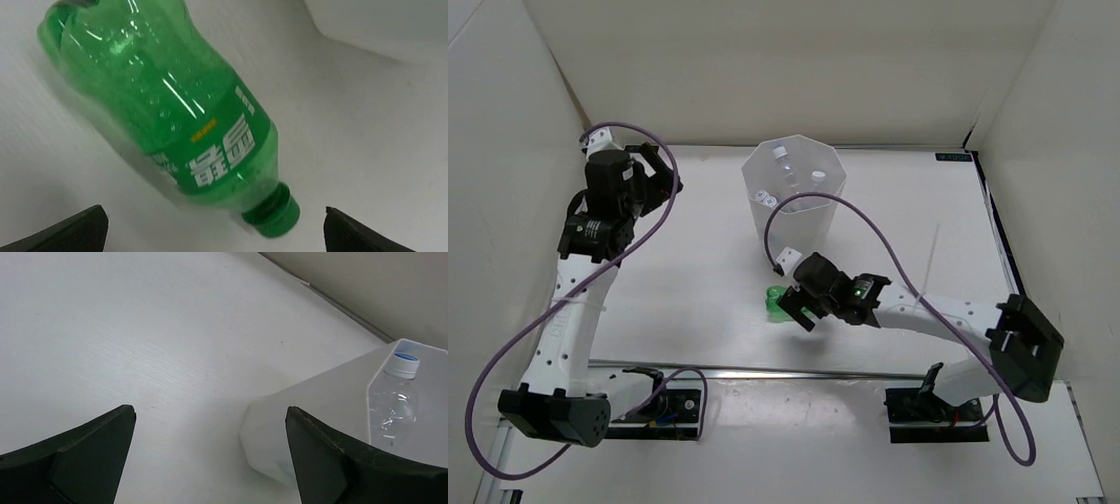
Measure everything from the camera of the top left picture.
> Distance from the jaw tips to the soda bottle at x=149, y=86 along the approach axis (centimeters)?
4.1 cm
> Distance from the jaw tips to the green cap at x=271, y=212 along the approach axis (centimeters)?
3.6 cm
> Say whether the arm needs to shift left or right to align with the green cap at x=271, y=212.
right
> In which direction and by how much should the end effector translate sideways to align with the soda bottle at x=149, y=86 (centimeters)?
left by 2.6 cm
